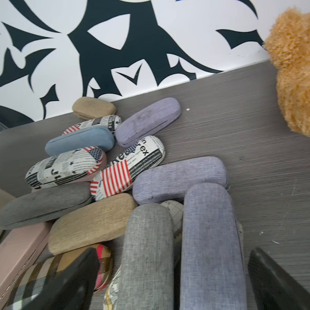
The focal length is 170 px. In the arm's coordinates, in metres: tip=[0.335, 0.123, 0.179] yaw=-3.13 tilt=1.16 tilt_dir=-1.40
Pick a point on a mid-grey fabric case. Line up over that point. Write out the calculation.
Mid-grey fabric case: pixel (147, 255)
Where the gripper would land: (209, 277)
Gap right in the image: about -0.064 m
Gap up in the image: about 0.019 m
Image right, in the arm's axes = (cos(yaw), sin(yaw)) = (cos(-3.13), sin(-3.13)) = (-1.000, -0.012)
Image up, in the arm's axes = (-sin(yaw), cos(yaw)) = (0.012, -1.000)
Move = gap right * image right + gap up * image up = -0.064 * (-1.000, -0.012) + 0.019 * (0.012, -1.000) = (0.064, -0.018) m
Goal = tip + move = (0.335, 0.123) + (0.064, -0.018) = (0.399, 0.105) m
Length of the move = sqrt(0.064^2 + (-0.018)^2) = 0.066 m
Lined up to begin with (within 0.02 m)? 0.066 >= 0.02, so no
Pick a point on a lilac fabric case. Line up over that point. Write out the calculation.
Lilac fabric case: pixel (211, 242)
Where the gripper would land: (209, 277)
Gap right in the image: about 0.005 m
Gap up in the image: about 0.029 m
Image right, in the arm's axes = (cos(yaw), sin(yaw)) = (cos(-3.13), sin(-3.13)) = (-1.000, -0.012)
Image up, in the arm's axes = (-sin(yaw), cos(yaw)) = (0.012, -1.000)
Move = gap right * image right + gap up * image up = 0.005 * (-1.000, -0.012) + 0.029 * (0.012, -1.000) = (-0.005, -0.029) m
Goal = tip + move = (0.335, 0.123) + (-0.005, -0.029) = (0.330, 0.094) m
Length of the move = sqrt((-0.005)^2 + (-0.029)^2) = 0.029 m
Lined up to begin with (within 0.02 m)? 0.029 >= 0.02, so no
